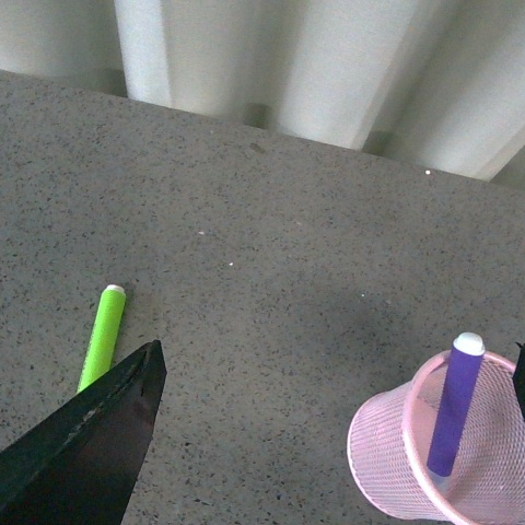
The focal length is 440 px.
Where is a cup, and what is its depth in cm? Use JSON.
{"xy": [385, 461], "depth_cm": 23.1}
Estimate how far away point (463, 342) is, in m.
0.214
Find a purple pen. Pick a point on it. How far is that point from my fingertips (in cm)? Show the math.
Where the fingertips would meet: at (335, 360), depth ≈ 10.2 cm
Purple pen: at (453, 413), depth ≈ 22.6 cm
Ahead = object depth - fingertip depth = 22.6 - 10.2 = 12.4 cm
Right of the fingertips ≈ 7.2 cm
Down from the fingertips ≈ 5.4 cm
Total distance = √(ahead² + right² + down²) = √(12.4² + 7.2² + 5.4²) = 15.3 cm
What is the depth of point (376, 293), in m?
0.355
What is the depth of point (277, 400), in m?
0.295
